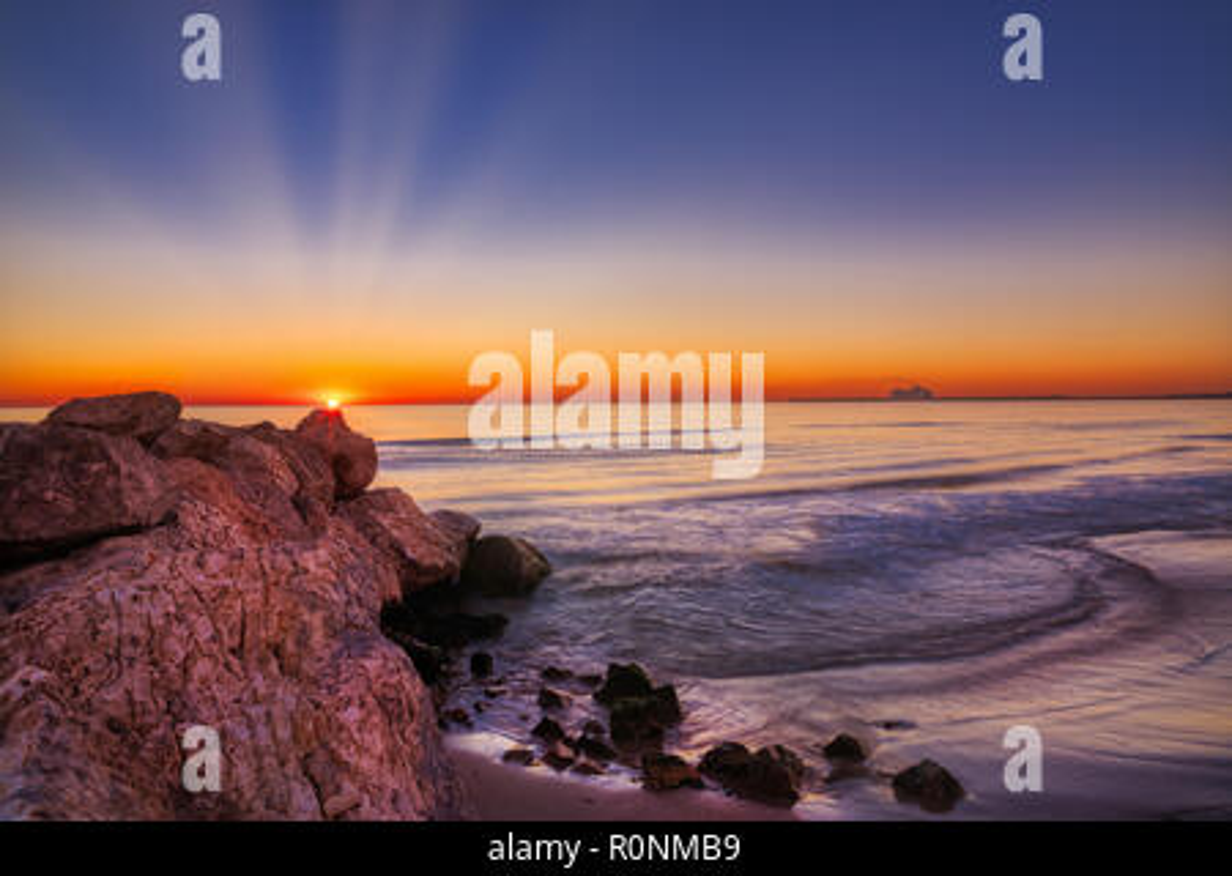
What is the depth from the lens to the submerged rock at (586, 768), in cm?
587.5
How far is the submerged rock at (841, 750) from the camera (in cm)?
615.6
